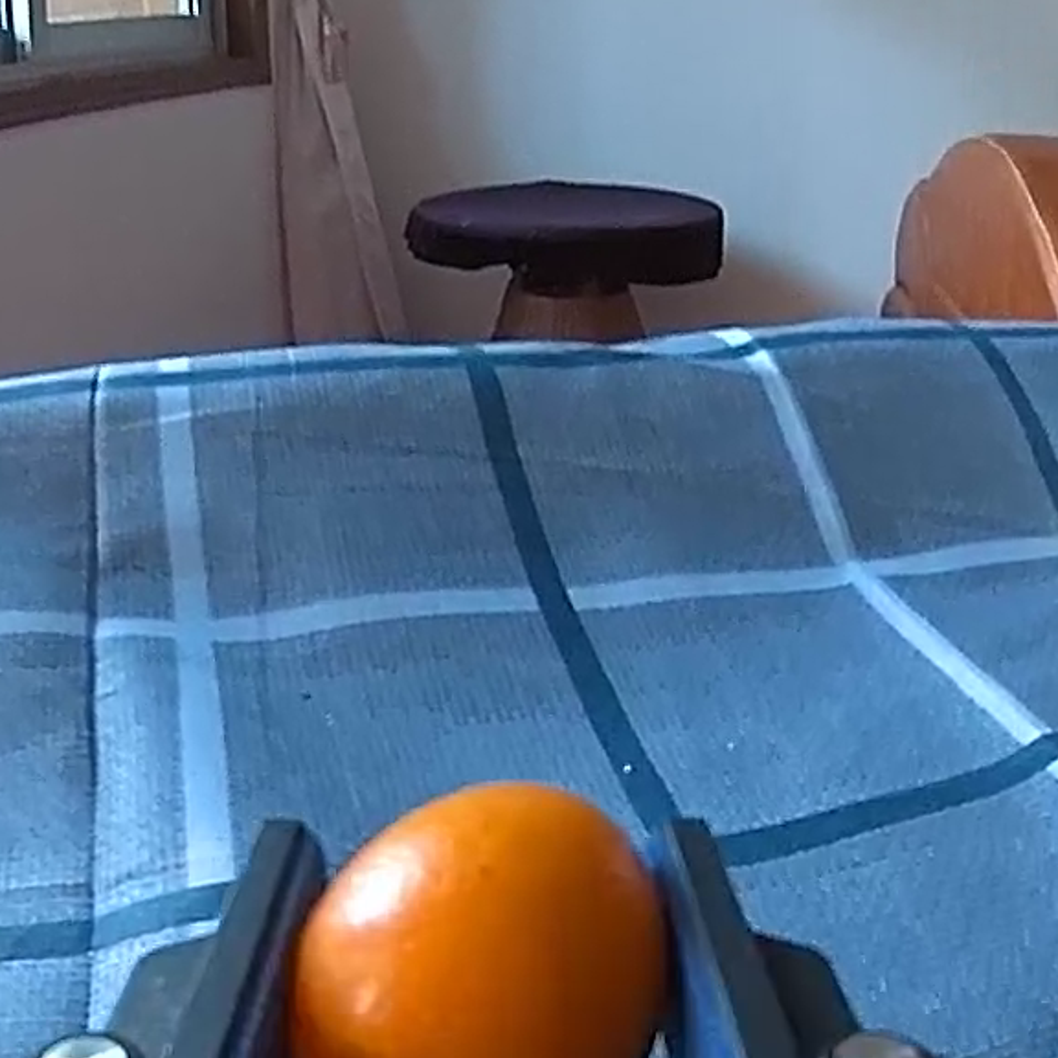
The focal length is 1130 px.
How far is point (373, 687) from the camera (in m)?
0.294
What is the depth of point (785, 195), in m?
2.265
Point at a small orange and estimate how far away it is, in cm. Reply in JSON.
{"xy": [476, 1005], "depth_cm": 8.7}
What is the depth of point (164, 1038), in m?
0.082
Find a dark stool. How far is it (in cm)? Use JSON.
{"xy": [579, 241], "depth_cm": 192.1}
